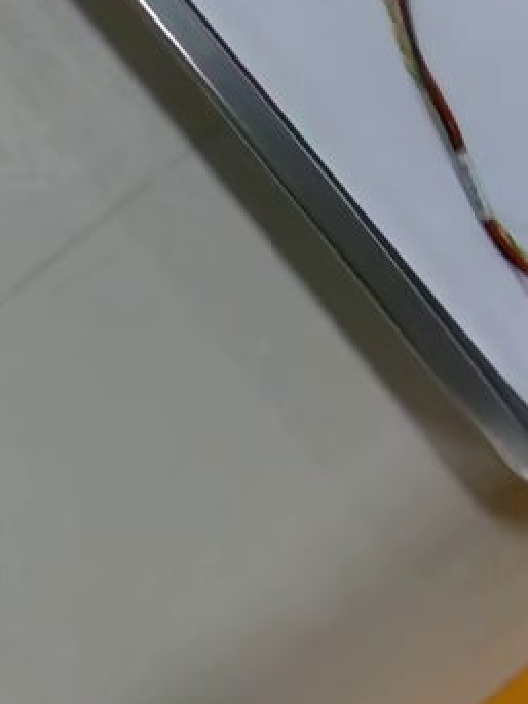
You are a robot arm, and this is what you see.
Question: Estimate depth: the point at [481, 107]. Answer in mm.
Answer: roughly 301 millimeters

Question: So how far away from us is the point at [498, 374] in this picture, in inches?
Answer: roughly 11.7 inches

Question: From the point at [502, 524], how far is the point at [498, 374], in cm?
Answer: roughly 5.3 centimeters

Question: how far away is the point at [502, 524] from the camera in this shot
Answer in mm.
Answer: roughly 295 millimeters

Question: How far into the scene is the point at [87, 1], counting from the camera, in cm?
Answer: roughly 27.4 centimeters

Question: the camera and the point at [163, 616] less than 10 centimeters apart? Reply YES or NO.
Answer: NO

